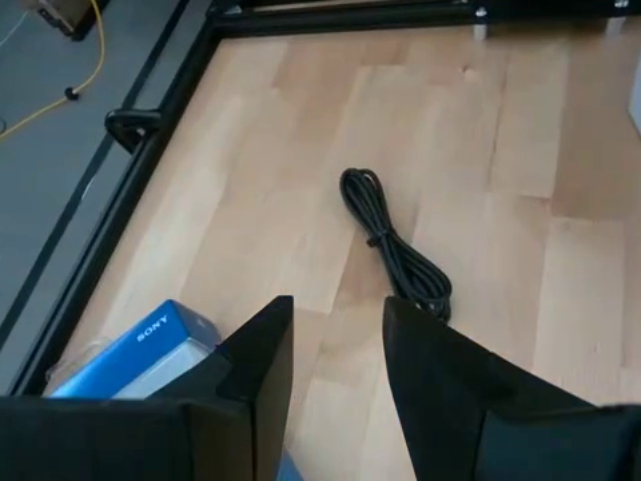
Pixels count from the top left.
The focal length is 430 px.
Judging from the image, how far is the spot at pixel x=261, y=128 from the spot at pixel x=245, y=257? In cm, please. Reply in plain English. 14.8 centimetres or so.
what's the gap in depth from the spot at pixel x=18, y=261 to the spot at pixel x=126, y=42
In cm, please. Reply in plain English. The spot at pixel x=126, y=42 sits 56.5 centimetres further back.
Tell me the distance from the camera to the spot at pixel x=562, y=301. In cm, please. Reply in plain English. Close to 29.7 centimetres.
Please determine how far apart the spot at pixel x=18, y=261 and the spot at pixel x=562, y=301 are. In cm, please. Reply in plain English. That's roughly 198.4 centimetres.
Which is farther out, the spot at pixel x=429, y=368 or the spot at pixel x=502, y=229? Reply in plain English. The spot at pixel x=502, y=229, I'd say.
